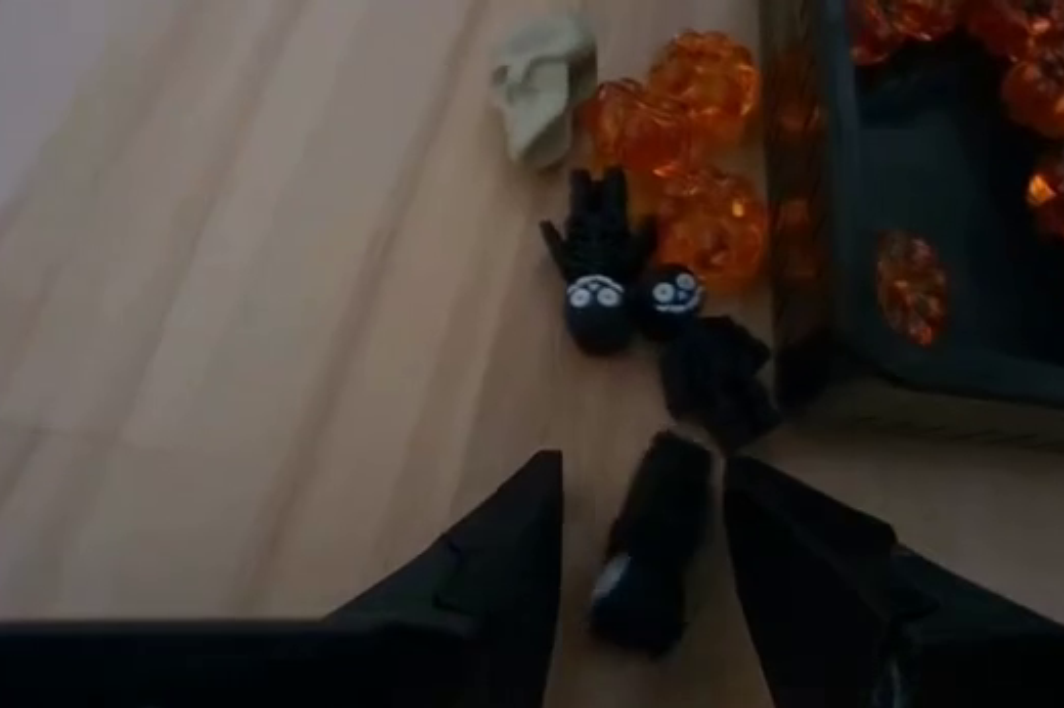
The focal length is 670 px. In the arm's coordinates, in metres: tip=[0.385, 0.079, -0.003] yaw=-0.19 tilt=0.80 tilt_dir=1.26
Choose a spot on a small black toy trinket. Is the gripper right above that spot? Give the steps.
Small black toy trinket: at (651, 537)
Where the gripper would land: (661, 489)
Error right in the picture ≈ -0.002 m
Error up in the picture ≈ -0.009 m
Picture right, in the arm's axes = (cos(yaw), sin(yaw)) = (cos(-0.19), sin(-0.19)) = (0.982, -0.189)
Picture up, in the arm's axes = (-sin(yaw), cos(yaw)) = (0.189, 0.982)
Move = error right * picture right + error up * picture up = -0.002 * (0.982, -0.189) + (-0.009) * (0.189, 0.982) = (-0.004, -0.008) m
Goal = tip + move = (0.385, 0.079) + (-0.004, -0.008) = (0.381, 0.071) m
Length of the move = sqrt((-0.004)^2 + (-0.008)^2) = 0.009 m
Lined up (within 0.02 m)? 0.009 < 0.02, so yes
